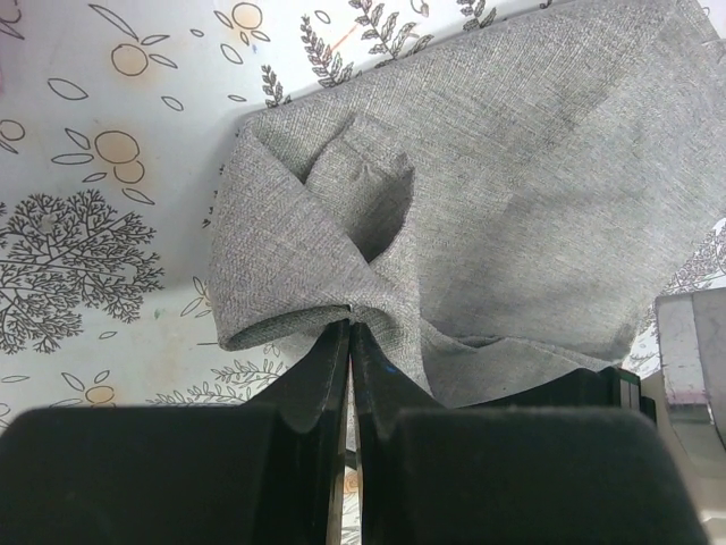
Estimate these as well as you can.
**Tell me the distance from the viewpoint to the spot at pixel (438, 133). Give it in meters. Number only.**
0.163

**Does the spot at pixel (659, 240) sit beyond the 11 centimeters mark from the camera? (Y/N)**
Y

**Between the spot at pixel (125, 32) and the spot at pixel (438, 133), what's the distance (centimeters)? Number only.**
10.3

